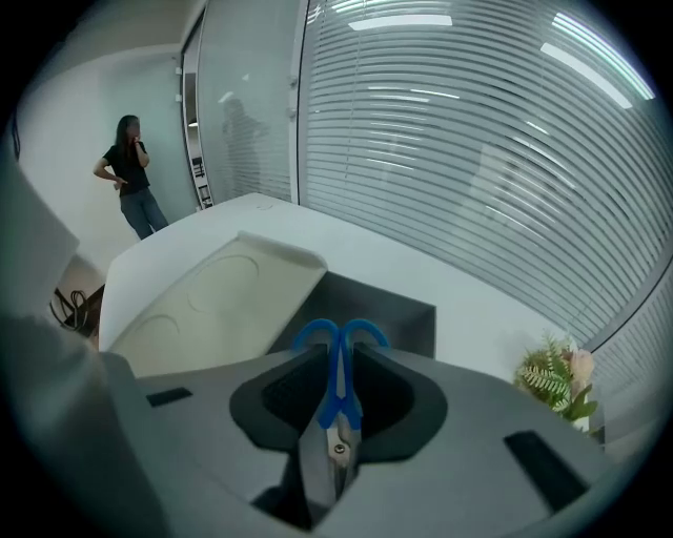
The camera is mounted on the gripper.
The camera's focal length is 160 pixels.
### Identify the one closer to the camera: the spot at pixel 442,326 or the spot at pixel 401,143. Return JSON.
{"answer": "spot at pixel 442,326"}

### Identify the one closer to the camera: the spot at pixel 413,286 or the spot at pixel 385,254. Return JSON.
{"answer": "spot at pixel 413,286"}

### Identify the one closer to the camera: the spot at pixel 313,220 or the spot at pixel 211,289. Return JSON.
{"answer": "spot at pixel 211,289"}

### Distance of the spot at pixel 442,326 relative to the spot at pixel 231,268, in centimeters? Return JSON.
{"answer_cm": 29.6}

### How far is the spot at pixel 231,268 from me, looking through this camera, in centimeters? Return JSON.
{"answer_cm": 16.2}

